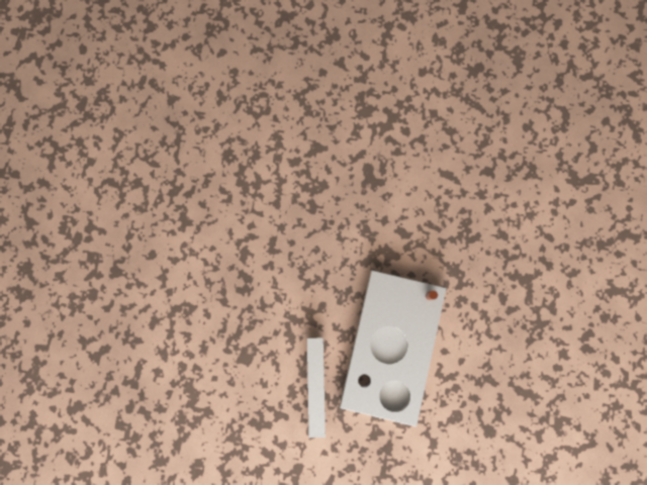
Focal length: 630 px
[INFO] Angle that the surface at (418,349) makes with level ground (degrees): 0 degrees
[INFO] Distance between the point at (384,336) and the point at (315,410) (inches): 3.4 in
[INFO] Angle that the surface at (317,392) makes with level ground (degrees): 0 degrees
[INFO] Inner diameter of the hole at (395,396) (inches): 1.1 in
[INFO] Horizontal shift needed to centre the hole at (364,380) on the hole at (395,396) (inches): 1.1 in
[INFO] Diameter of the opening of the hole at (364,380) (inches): 0.5 in
